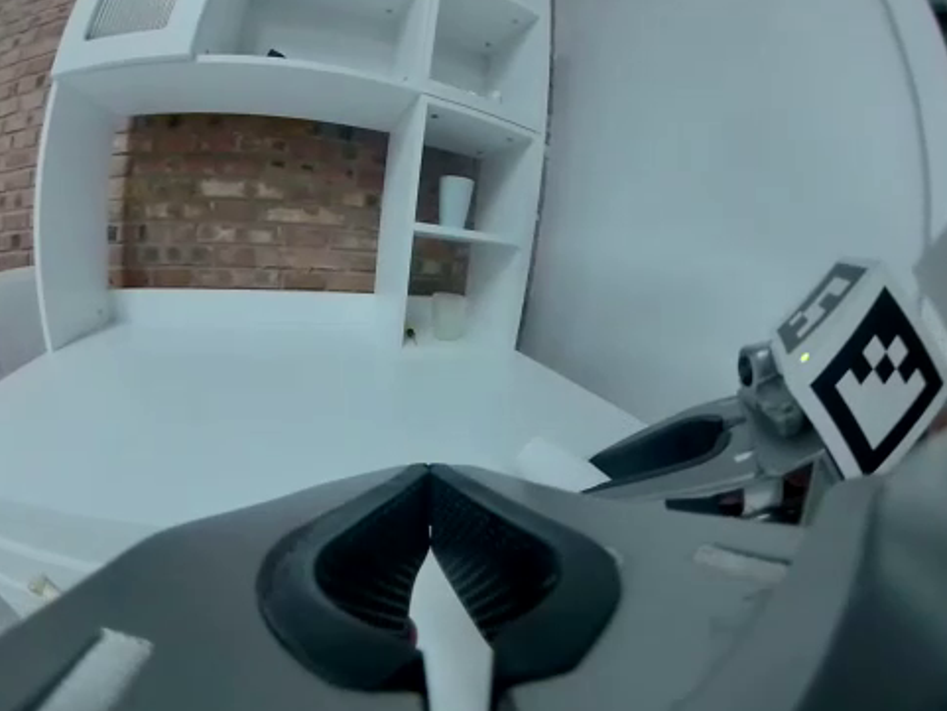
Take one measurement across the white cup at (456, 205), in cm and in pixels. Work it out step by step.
Physical size ≈ 11.6 cm
Endpoints: (456, 176), (456, 227)
Size in pixels = 227 - 176 = 51 px
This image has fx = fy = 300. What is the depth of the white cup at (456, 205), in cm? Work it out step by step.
Distance from the camera = focal length * physical size / size in pixels = 300 * 11.6 / 51 = 68.2 cm
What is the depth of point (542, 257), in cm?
105.9
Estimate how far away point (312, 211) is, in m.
0.737
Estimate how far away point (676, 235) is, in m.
0.634
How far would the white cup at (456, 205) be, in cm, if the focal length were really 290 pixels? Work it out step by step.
Distance from the camera = focal length * physical size / size in pixels = 290 * 11.6 / 51 = 66.0 cm
